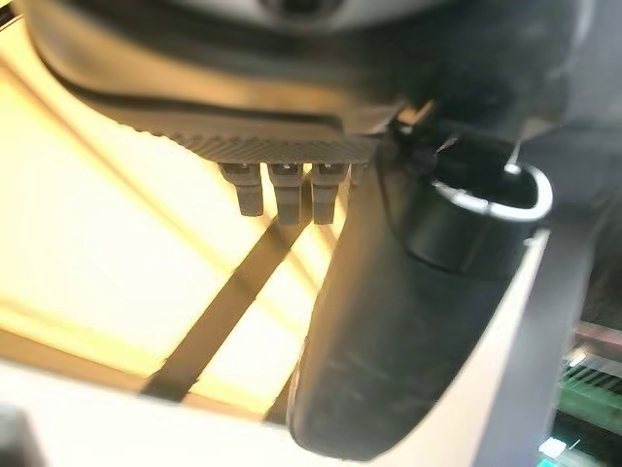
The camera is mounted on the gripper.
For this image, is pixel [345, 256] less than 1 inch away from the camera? no
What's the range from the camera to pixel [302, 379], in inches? 3.2 inches from the camera.
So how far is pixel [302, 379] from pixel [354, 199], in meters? Approximately 0.053 meters.
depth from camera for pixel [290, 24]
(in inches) Maybe 1.6 inches.
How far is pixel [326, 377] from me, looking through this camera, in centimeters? It's roughly 7.2 centimeters from the lens.
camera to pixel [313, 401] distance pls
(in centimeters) Maybe 8.0 centimeters.
